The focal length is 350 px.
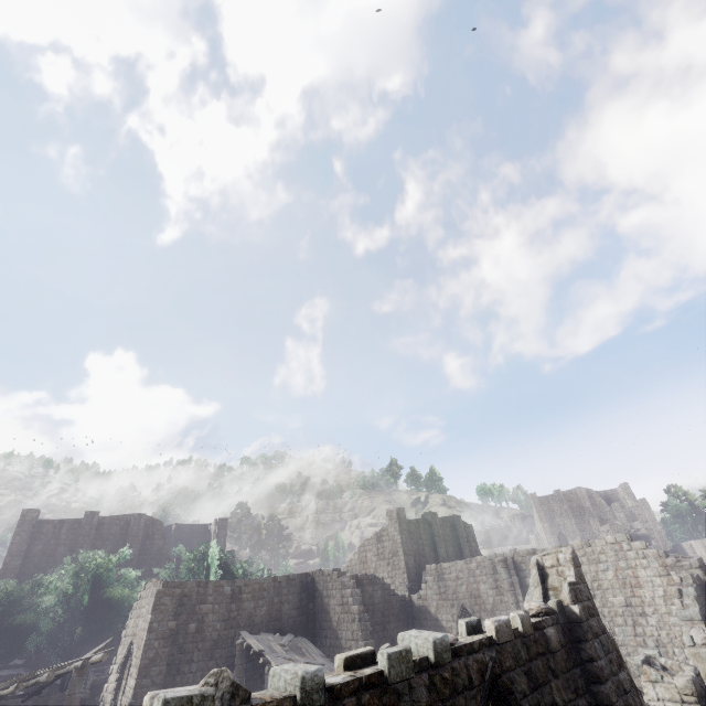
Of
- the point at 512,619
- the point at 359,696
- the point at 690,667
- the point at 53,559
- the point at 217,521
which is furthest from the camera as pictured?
the point at 217,521

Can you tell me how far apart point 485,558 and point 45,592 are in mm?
33891

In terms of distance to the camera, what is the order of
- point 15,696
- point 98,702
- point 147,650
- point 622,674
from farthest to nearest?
point 98,702 → point 147,650 → point 15,696 → point 622,674

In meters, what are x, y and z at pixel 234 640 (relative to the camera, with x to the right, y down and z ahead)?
(-6.86, 16.61, 20.41)

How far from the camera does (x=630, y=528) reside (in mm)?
62469

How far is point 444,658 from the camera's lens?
5633 mm

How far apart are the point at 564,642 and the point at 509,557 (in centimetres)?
1842

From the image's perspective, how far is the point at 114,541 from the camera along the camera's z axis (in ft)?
120

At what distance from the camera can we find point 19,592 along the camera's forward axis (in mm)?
25141

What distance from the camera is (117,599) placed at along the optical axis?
90.4ft

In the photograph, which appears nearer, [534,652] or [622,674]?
[534,652]

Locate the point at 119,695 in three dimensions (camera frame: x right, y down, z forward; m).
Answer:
(-12.81, 18.80, 19.38)

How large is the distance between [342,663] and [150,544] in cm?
4231

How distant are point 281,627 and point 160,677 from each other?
7.13 m

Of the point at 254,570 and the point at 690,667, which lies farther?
the point at 254,570

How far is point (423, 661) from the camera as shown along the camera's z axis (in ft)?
18.0

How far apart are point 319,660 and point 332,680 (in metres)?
17.4

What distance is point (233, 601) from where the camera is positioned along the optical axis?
2138cm

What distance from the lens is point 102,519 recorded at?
36.8m

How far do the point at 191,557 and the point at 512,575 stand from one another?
2752 centimetres

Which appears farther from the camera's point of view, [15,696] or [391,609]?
[391,609]

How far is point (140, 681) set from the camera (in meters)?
17.0

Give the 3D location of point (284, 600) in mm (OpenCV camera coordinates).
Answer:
(-4538, 16300, 23234)
